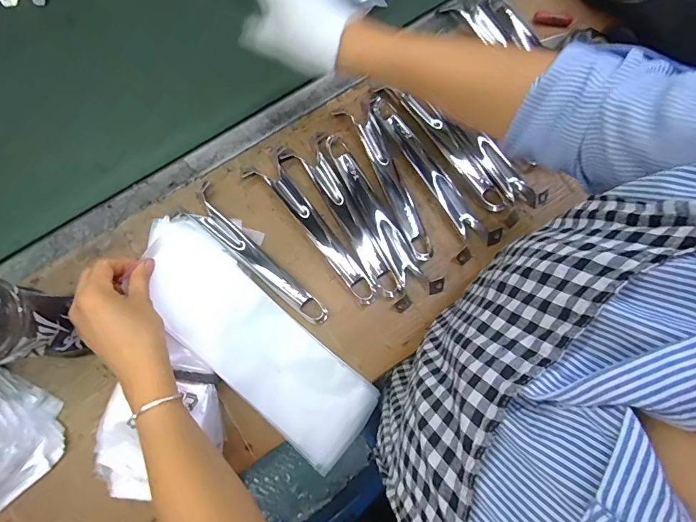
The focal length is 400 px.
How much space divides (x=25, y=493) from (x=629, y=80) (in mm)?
669

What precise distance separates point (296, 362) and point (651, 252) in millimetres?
333

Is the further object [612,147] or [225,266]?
[225,266]

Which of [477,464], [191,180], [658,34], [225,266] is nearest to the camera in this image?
[477,464]

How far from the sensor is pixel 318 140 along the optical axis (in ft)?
1.616

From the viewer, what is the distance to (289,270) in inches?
18.41

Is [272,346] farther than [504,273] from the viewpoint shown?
Yes

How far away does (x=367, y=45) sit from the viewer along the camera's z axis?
0.362 m

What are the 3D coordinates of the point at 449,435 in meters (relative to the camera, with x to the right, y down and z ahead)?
(0.063, 0.111, 0.257)

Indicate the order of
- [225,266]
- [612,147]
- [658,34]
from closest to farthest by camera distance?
[612,147]
[225,266]
[658,34]

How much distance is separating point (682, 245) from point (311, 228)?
12.86 inches

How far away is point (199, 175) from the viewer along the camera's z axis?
0.475 m

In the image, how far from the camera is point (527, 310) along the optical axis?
267 millimetres

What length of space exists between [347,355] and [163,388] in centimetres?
20.0

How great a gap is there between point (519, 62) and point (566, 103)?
0.216ft

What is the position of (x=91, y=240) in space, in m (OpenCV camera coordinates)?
(-0.307, -0.025, 0.451)

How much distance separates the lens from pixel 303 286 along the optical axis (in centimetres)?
46.6

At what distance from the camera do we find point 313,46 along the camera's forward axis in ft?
1.200

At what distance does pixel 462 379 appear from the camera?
0.264m

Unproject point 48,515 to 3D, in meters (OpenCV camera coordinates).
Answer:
(-0.313, 0.266, 0.390)

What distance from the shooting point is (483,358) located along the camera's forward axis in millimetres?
265

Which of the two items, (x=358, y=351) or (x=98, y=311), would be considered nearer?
(x=98, y=311)

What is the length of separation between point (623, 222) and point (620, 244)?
0.082 feet
